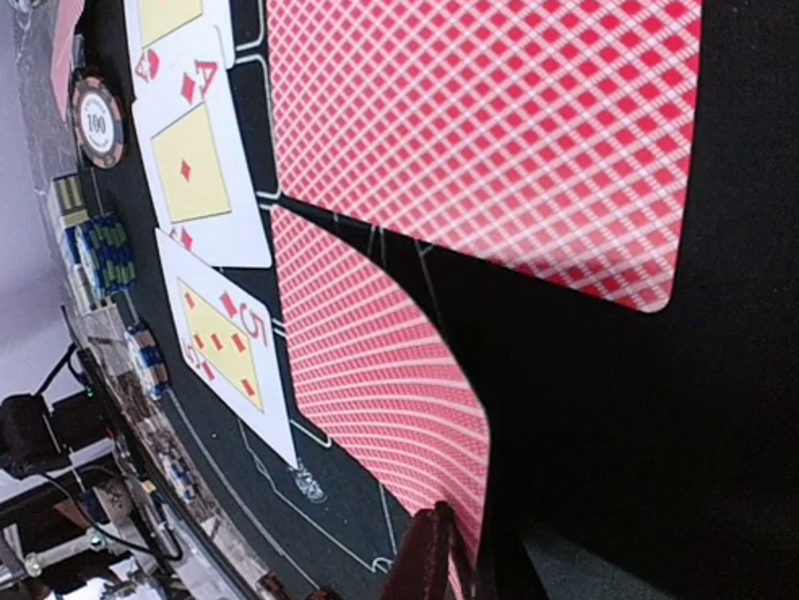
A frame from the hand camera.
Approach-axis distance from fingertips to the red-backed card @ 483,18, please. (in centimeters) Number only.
1.7
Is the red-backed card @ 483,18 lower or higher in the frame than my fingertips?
Higher.
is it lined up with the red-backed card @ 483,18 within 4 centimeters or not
No.
